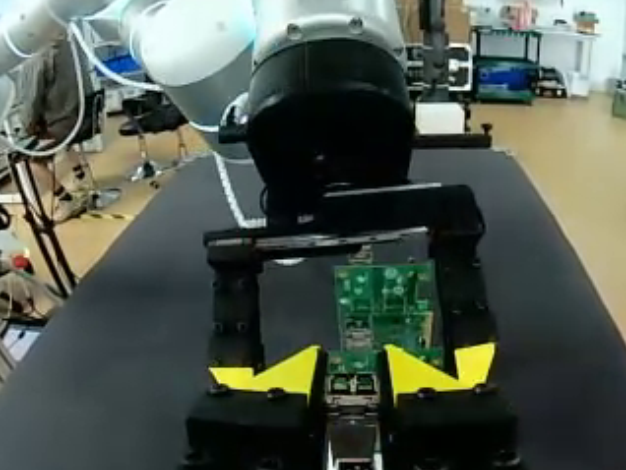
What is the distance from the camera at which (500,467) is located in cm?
6.4

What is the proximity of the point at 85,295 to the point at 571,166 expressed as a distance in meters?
2.68

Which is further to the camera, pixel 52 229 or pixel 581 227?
pixel 581 227

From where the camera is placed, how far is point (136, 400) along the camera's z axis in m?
0.37

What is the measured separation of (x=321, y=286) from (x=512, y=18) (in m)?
4.27

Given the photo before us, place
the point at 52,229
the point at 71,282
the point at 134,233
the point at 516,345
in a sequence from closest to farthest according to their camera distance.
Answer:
the point at 516,345, the point at 134,233, the point at 52,229, the point at 71,282

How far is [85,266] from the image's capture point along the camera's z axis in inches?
77.68

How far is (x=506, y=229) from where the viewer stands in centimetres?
54.1

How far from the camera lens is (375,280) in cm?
27.5

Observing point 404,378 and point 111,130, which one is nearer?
point 404,378

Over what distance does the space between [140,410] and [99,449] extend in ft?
0.20

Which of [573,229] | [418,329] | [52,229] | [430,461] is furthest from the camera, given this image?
[573,229]

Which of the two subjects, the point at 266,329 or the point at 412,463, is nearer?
the point at 412,463

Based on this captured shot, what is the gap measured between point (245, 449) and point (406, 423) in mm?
33

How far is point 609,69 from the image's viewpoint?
3.57 m

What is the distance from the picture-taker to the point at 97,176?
10.011ft

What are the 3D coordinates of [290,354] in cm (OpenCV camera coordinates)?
(-2.5, 12.1, 40.7)

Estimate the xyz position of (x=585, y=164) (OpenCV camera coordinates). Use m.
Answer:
(1.775, -0.444, 2.276)

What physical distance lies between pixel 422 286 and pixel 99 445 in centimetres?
32.8

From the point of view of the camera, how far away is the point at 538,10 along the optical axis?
3.40 metres

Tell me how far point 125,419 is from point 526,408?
37.0 cm

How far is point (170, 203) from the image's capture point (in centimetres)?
72.1

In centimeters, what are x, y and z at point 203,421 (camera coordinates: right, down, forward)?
(-2.3, 3.9, 7.8)
